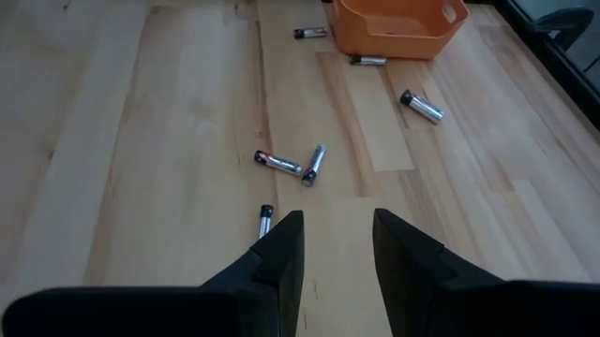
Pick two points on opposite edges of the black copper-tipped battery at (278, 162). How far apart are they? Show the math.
True size ≈ 4.3 cm
Opposite edges: (255, 155), (301, 170)
Size in the image = √((301 − 255)² + (170 − 155)²) = 48 px
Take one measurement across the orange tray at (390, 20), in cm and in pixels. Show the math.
True size ≈ 14.7 cm
Opposite edges: (333, 29), (457, 29)
Size in the image = 457 − 333 = 124 px
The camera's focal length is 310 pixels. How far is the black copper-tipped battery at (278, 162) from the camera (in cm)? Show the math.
Distance = focal length × true size ÷ size in the image = 310 × 4.3 ÷ 48 = 27.8 cm
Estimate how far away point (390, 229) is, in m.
0.085
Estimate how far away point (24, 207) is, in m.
0.228
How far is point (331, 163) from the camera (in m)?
0.286
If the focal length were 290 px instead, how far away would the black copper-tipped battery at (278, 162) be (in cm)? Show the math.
Distance = focal length × true size ÷ size in the image = 290 × 4.3 ÷ 48 = 26.0 cm
